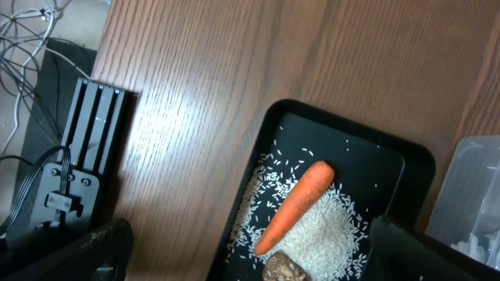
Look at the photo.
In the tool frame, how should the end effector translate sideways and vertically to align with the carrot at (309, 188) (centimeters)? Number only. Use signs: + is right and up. 6.4, -9.6
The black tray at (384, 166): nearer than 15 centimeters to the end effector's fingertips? No.
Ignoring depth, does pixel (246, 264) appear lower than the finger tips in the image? Yes.
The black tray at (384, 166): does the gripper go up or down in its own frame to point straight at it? down
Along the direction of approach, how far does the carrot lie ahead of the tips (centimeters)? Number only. 15.6
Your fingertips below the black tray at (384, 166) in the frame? Yes.
